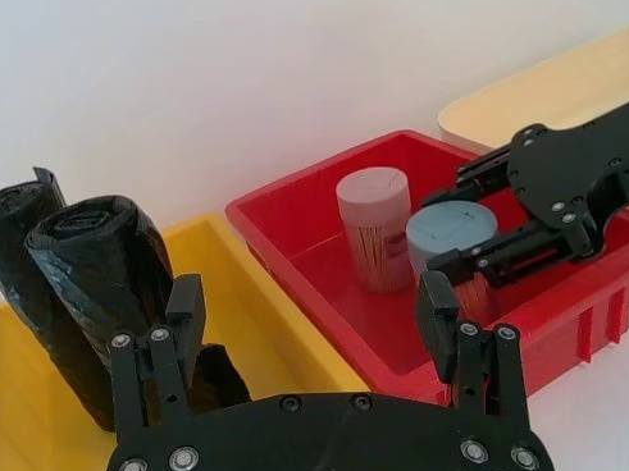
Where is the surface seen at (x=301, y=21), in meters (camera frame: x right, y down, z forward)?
(-0.011, -0.187, 0.440)

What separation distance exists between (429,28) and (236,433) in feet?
1.627

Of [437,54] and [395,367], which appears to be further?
[437,54]

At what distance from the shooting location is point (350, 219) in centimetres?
35.8

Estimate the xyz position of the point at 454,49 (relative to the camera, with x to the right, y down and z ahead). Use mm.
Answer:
(148, -198, 539)

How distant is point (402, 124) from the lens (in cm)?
53.4

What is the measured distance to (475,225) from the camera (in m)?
0.286

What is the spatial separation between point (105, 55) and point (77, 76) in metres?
0.025

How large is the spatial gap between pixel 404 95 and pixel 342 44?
92mm

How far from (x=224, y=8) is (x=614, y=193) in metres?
0.314

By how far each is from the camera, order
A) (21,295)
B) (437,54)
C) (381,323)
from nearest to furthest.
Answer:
1. (21,295)
2. (381,323)
3. (437,54)

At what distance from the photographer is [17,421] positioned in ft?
0.956

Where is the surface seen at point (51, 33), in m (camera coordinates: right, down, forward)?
(-0.182, -0.140, 0.345)

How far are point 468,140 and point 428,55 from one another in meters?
0.148

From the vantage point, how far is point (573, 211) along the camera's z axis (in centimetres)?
22.8

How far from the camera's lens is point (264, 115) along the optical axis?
44.5 cm

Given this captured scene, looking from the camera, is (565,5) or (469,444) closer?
(469,444)

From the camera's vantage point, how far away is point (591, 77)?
565mm

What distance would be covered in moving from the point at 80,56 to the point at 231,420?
334 mm

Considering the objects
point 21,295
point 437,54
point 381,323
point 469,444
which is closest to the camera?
point 469,444

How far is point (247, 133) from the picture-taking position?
0.442m

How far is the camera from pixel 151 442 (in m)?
0.108

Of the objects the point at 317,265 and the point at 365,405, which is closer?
the point at 365,405
